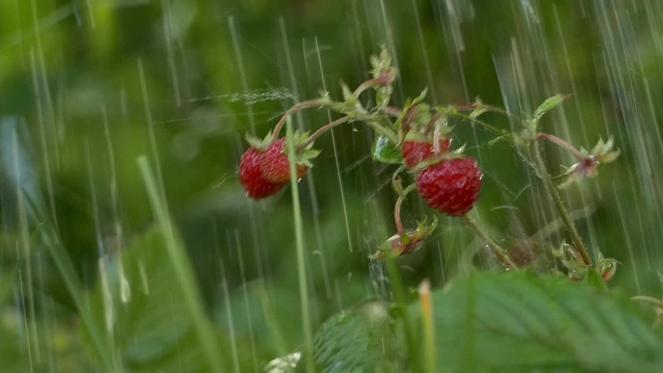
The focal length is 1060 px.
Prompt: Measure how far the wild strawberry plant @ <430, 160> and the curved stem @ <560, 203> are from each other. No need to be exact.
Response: 1 inch

